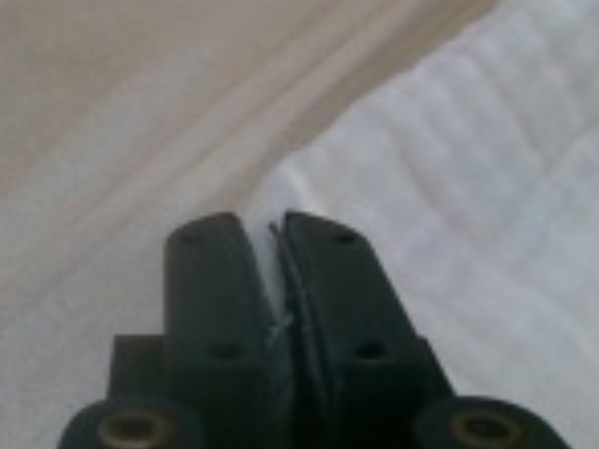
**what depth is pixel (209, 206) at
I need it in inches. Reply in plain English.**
Pixel (209, 206) lies at roughly 5.0 inches from the camera.

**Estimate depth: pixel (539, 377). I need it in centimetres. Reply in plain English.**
The camera is separated from pixel (539, 377) by 10.3 centimetres.

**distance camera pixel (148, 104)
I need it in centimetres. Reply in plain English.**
The distance from the camera to pixel (148, 104) is 13.1 centimetres.

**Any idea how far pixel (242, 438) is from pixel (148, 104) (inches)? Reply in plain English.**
From pixel (242, 438) to pixel (148, 104) it is 2.8 inches.

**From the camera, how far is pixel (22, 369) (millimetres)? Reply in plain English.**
Along the camera's viewing axis, pixel (22, 369) is 108 millimetres out.

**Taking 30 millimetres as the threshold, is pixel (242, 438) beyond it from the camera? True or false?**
True

